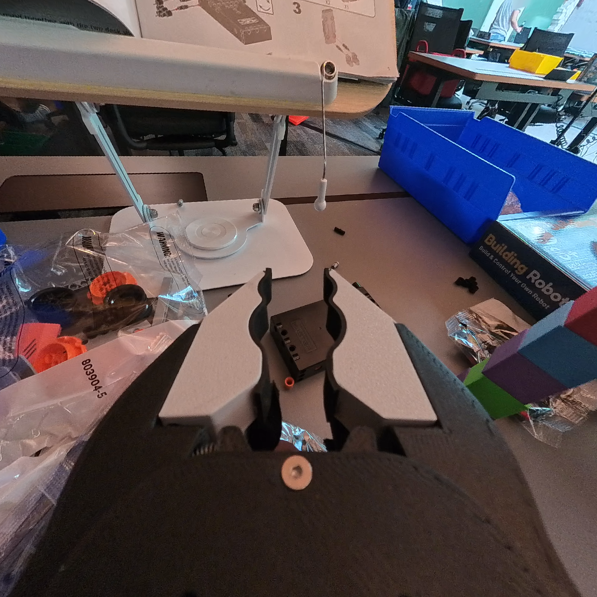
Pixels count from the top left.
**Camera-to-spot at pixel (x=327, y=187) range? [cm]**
44.1

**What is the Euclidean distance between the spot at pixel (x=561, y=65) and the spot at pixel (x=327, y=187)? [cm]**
377.2

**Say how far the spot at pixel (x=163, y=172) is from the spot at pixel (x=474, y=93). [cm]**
228.0

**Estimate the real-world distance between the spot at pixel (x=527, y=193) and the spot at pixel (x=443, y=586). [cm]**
60.9

